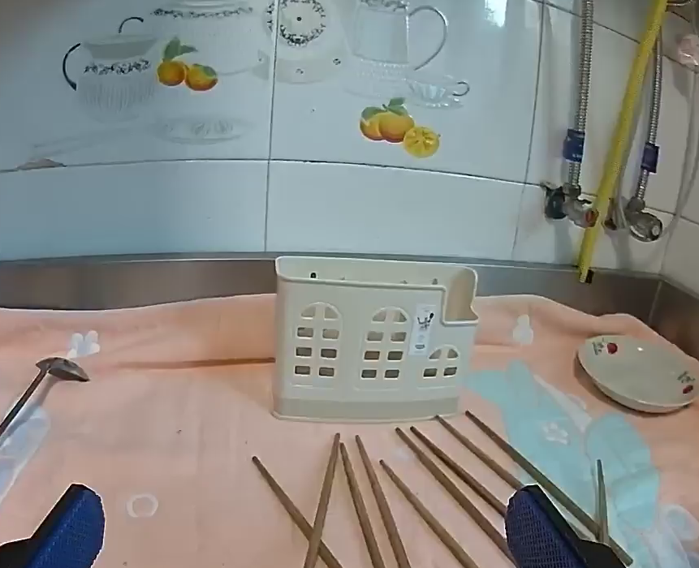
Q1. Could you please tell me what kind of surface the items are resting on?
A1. A peach-coloured patterned cloth

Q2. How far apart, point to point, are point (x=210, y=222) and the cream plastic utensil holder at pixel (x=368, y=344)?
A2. 23.6 cm

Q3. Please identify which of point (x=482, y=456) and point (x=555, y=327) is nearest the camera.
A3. point (x=482, y=456)

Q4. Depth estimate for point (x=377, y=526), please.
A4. 34.2 cm

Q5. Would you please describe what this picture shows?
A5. A cream plastic holder stands on a pink cloth with wooden chopsticks spread in front of it, a small dish to the right and a metal ladle to the left, against a tiled wall with pipes.

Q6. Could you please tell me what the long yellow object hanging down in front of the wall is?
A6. It is a yellow hose or pipe.

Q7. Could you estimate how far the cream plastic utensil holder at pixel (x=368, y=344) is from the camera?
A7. 44.4 cm

